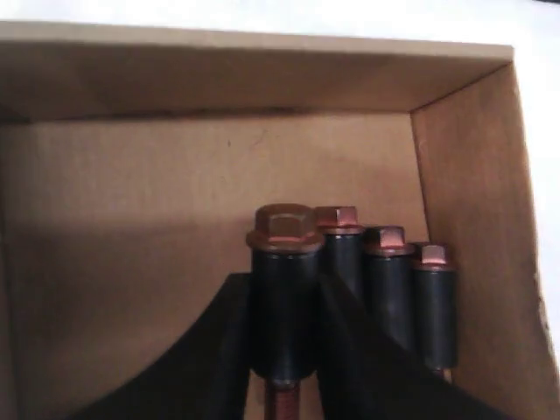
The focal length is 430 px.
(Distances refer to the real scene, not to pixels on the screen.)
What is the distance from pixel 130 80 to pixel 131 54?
0.015 meters

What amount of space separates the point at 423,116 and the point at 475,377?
0.330 feet

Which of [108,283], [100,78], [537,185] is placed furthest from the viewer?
[537,185]

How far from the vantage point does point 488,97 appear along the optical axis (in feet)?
0.474

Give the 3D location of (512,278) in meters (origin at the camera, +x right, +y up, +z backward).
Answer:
(0.075, -0.028, -0.140)

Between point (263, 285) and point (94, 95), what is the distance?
7.1cm

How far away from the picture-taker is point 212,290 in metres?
0.141

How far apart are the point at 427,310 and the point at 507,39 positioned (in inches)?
5.78

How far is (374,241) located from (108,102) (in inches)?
3.71

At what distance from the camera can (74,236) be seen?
12.8 centimetres

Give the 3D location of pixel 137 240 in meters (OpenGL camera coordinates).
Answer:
(-0.044, -0.015, -0.135)

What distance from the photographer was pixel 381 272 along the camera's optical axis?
143mm

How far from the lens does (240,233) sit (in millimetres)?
148

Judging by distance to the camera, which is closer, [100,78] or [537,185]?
[100,78]

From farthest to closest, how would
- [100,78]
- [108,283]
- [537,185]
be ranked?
[537,185] > [108,283] > [100,78]

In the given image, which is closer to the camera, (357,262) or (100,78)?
(100,78)

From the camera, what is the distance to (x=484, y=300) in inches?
6.02

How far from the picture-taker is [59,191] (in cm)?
12.9

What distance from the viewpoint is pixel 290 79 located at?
128 mm

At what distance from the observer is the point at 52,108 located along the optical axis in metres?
0.124

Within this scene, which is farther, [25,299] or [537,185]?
[537,185]

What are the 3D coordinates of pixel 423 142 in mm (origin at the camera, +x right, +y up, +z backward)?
(58, 20, -176)
